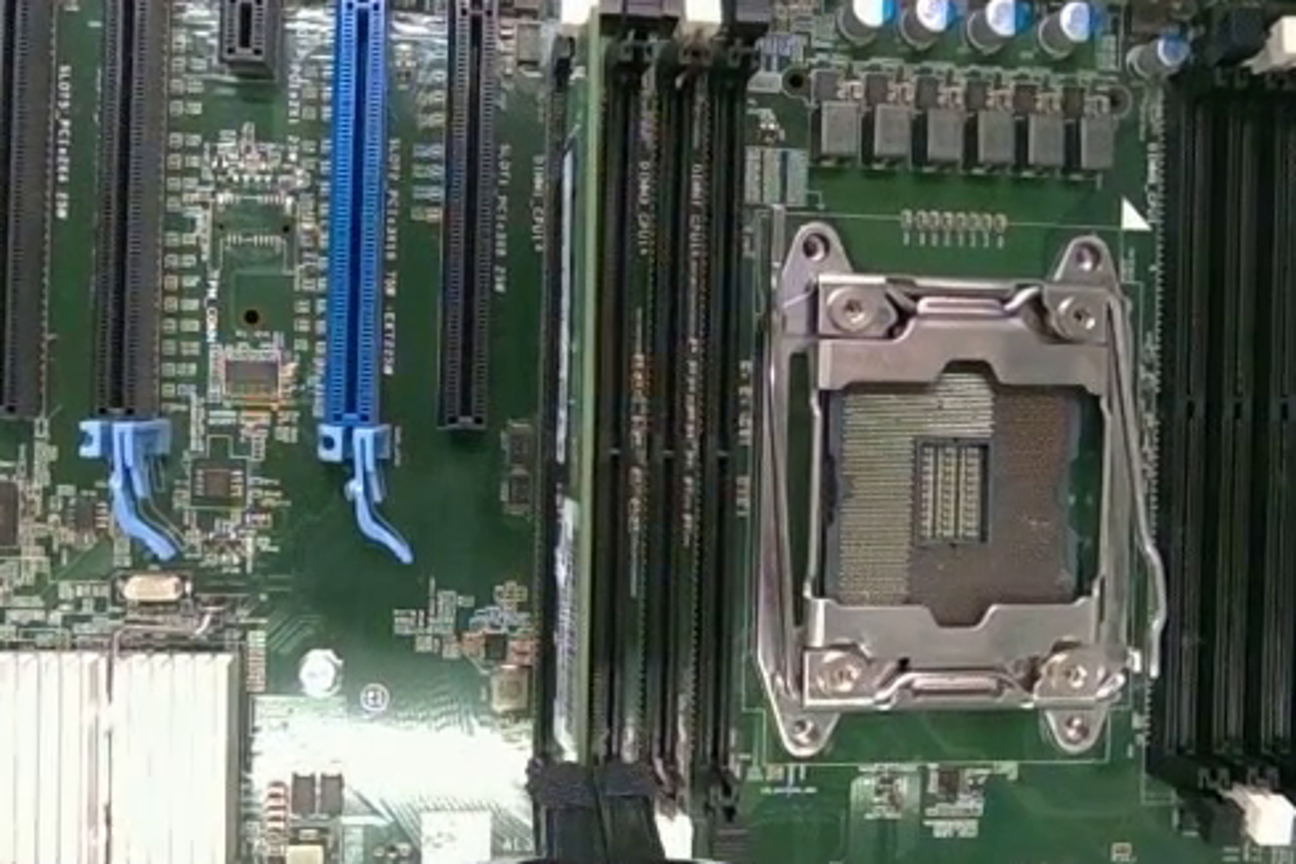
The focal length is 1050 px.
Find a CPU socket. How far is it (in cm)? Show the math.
Location: (952, 520)
Endpoints: (960, 282), (960, 708)
Size in pixels = 708 - 282 = 426 px
Actual size ~ 8.3 cm
Depth = focal length * actual size / size in pixels = 1050 * 8.3 / 426 = 20.5 cm
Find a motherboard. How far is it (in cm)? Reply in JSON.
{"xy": [398, 287], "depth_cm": 19.7}
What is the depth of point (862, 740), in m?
0.205
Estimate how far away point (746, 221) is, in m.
0.202
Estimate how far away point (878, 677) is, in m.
0.201
